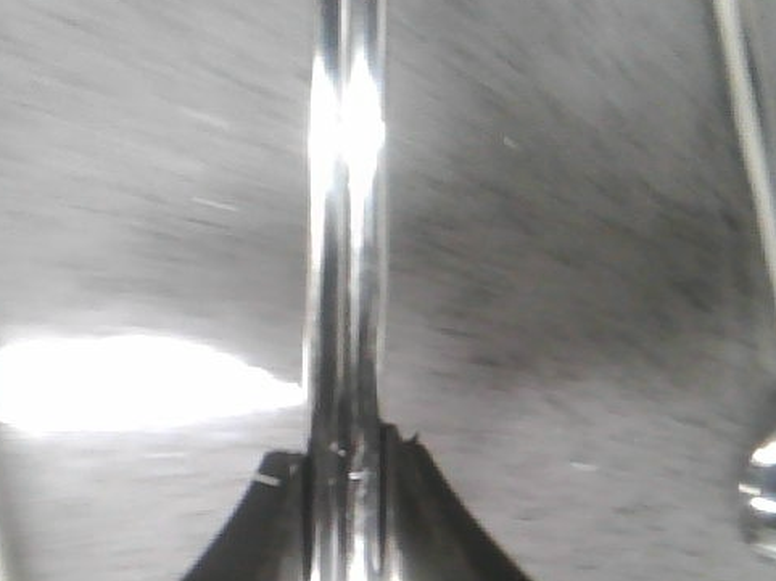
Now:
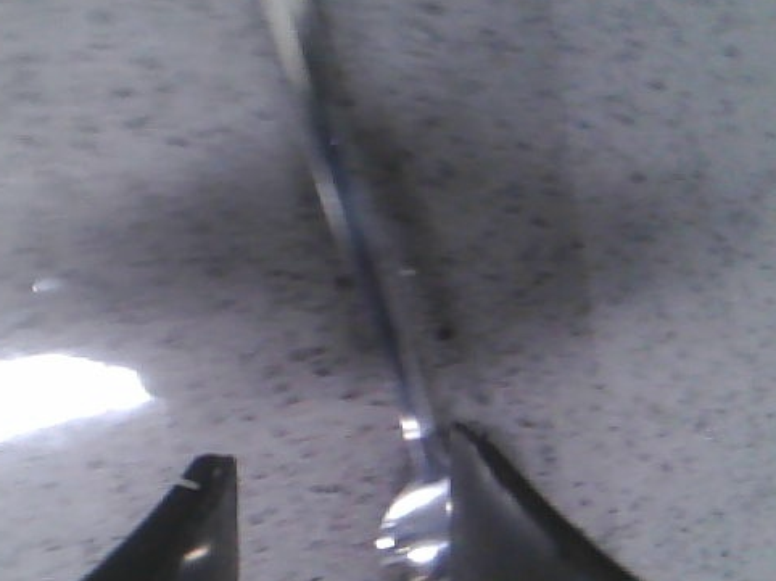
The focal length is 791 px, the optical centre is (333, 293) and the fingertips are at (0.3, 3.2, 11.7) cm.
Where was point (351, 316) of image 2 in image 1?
[734, 256]
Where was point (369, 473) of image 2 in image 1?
[734, 413]
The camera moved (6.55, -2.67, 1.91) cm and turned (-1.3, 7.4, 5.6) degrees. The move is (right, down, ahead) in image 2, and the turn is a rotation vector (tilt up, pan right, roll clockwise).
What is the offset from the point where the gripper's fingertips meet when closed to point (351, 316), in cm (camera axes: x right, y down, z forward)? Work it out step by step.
In image 1: (734, 256)
Lens distortion: small
Corrected for the turn = (734, 256) rotated by (1.3, -7.4, -5.6) degrees = (608, 208)
Disparity in x = 608 - 351 = 257 px
Pixels from centre = 608 - 333 = 275 px
Depth = (focal length * move right - pixels from centre * move ahead) / disparity = (791 * 6.55 - 275 * 1.91) / 257 = (5181.05 - 525.25) / 257 = 4655.8 / 257 = 18.1 cm
Right of the camera = (x - centre x) * depth / focal length = (351 - 333) * 18.1 / 791 = 0.4 cm
Down from the camera = (y - centre y) * depth / focal length = (316 - 293) * 18.1 / 791 = 0.5 cm
From the fingertips = (right, down, depth) - fingertips = (0.4, 0.5, 18.1) - (0.3, 3.2, 11.7) = (0.1, -2.7, 6.4) cm
If I closed now, would that point be between the fingertips? no
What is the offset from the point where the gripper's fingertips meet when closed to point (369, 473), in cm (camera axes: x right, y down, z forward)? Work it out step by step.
In image 1: (734, 413)
Lens distortion: small
Corrected for the turn = (734, 413) rotated by (1.3, -7.4, -5.6) degrees = (620, 356)
Disparity in x = 620 - 369 = 251 px
Pixels from centre = 620 - 333 = 287 px
Depth = (focal length * move right - pixels from centre * move ahead) / disparity = (791 * 6.55 - 287 * 1.91) / 251 = (5181.05 - 548.17) / 251 = 4632.88 / 251 = 18.5 cm
Right of the camera = (x - centre x) * depth / focal length = (369 - 333) * 18.5 / 791 = 0.8 cm
Down from the camera = (y - centre y) * depth / focal length = (473 - 293) * 18.5 / 791 = 4.2 cm
From the fingertips = (right, down, depth) - fingertips = (0.8, 4.2, 18.5) - (0.3, 3.2, 11.7) = (0.5, 1.0, 6.8) cm
If I closed now, would that point be between the fingertips? no
